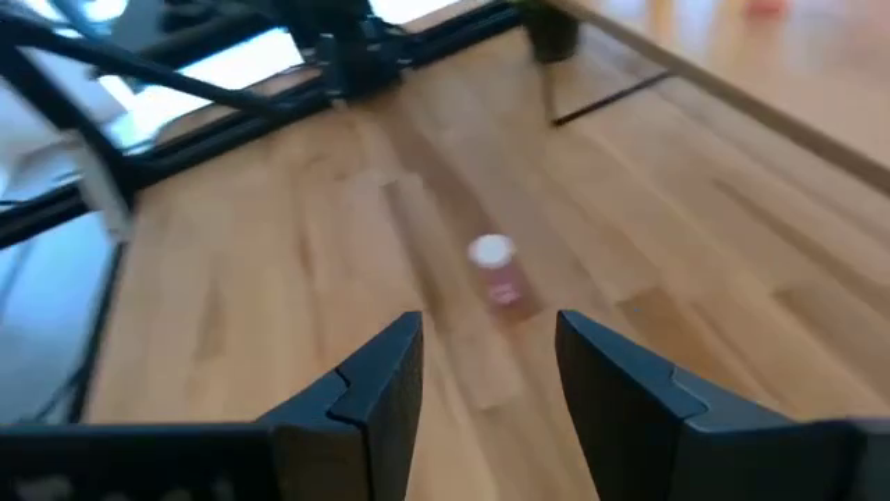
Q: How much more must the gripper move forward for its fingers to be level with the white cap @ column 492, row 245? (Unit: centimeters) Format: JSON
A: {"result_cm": 20.7}
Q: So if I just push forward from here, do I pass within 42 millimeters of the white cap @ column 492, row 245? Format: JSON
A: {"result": false}
